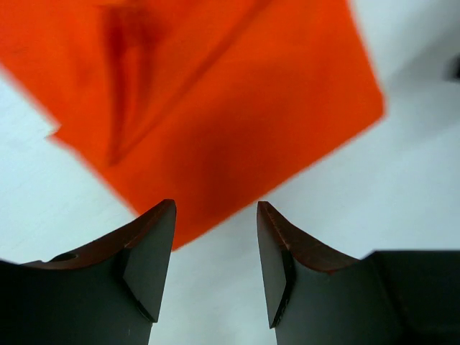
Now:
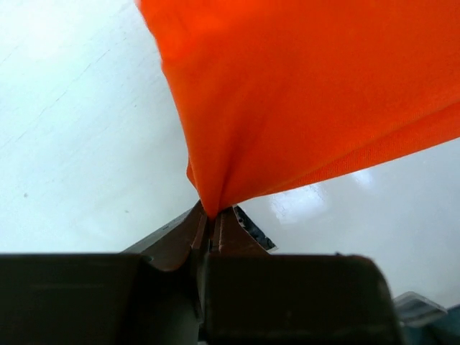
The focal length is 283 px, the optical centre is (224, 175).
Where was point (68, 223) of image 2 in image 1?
out of view
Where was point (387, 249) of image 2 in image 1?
out of view
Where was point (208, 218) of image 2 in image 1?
on the gripper
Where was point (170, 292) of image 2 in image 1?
on the gripper
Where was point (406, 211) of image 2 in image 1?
out of view
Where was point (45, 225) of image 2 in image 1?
out of view
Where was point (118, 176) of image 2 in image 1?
out of view
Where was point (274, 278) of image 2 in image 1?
on the gripper
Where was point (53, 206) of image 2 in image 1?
out of view
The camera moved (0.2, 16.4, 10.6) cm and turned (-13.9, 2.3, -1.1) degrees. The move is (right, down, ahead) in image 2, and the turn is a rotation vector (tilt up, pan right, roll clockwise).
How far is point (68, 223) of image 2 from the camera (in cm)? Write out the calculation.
Same point in image 1: out of view, so can't triangulate
Depth by eye ≈ 33.0 cm
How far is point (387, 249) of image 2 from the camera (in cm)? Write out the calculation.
Same point in image 1: out of view, so can't triangulate
Depth by eye ≈ 43.9 cm
